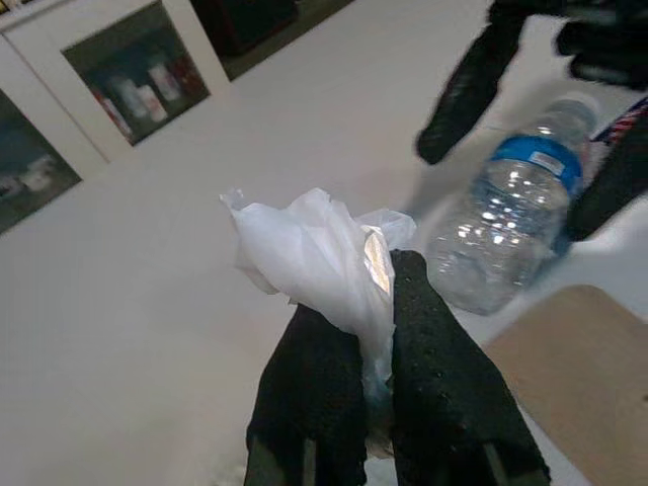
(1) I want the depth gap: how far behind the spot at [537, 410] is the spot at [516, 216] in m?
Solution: 0.039
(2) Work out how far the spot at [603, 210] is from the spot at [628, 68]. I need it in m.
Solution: 0.060
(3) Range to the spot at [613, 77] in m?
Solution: 0.172
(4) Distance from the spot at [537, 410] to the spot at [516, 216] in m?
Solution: 0.088
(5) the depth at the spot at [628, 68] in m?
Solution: 0.164
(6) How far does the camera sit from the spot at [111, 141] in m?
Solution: 0.844
